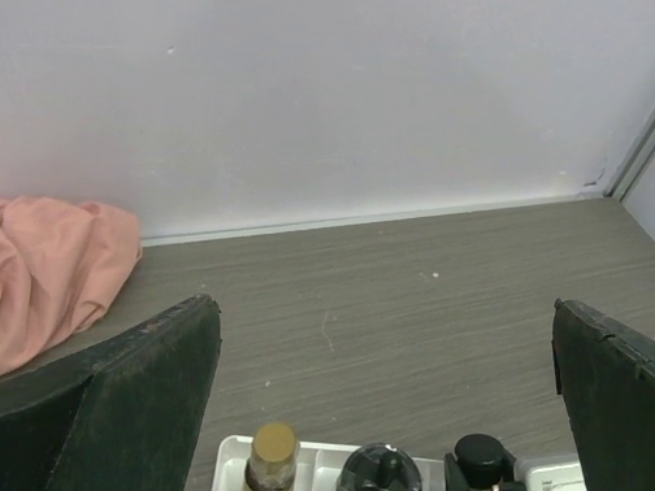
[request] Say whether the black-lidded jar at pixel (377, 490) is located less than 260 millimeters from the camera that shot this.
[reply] No
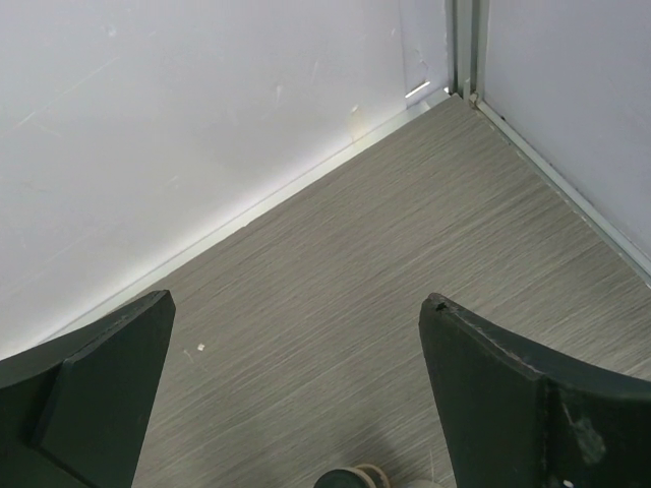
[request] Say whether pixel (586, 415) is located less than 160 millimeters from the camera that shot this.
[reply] Yes
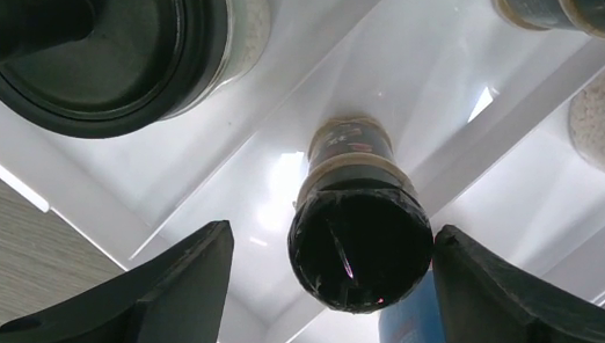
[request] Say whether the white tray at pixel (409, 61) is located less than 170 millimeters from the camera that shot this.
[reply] No
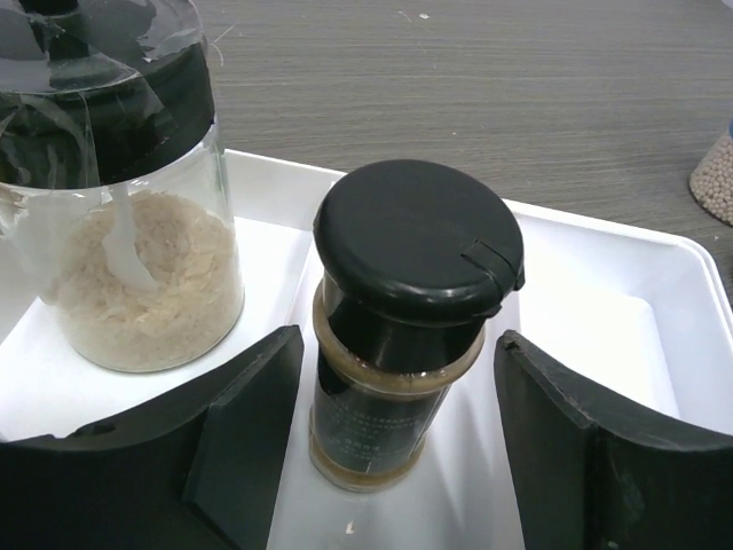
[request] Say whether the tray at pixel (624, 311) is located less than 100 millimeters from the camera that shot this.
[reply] No
